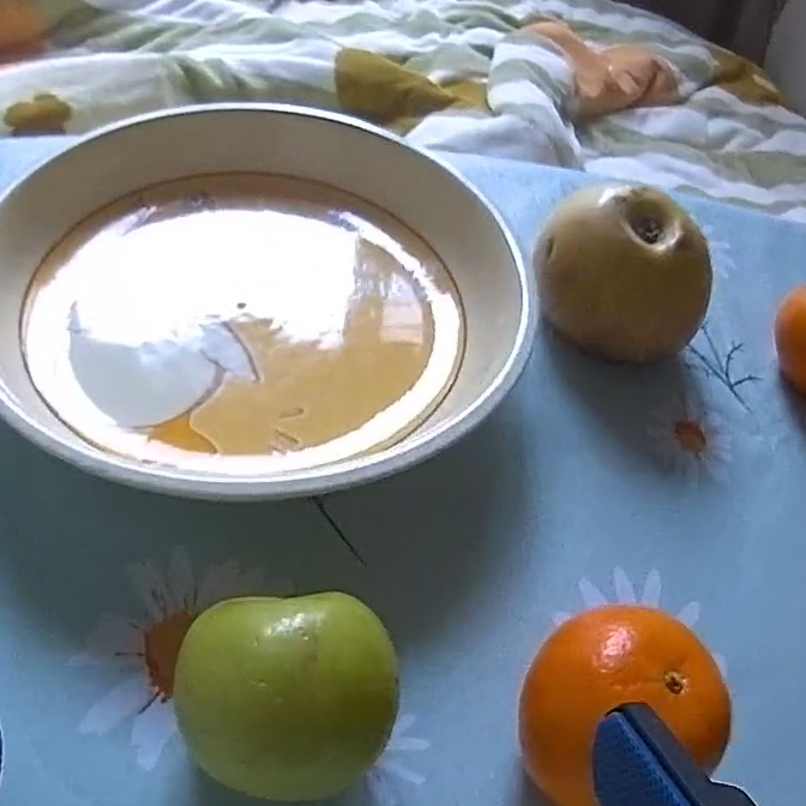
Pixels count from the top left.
Which horizontal direction does the big orange at (x=607, y=659) take toward the green apple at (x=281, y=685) in this image, right or left?
Answer:
left
Can you confirm whether the green apple is wider than 1 inch? (yes/no)
Answer:
Yes
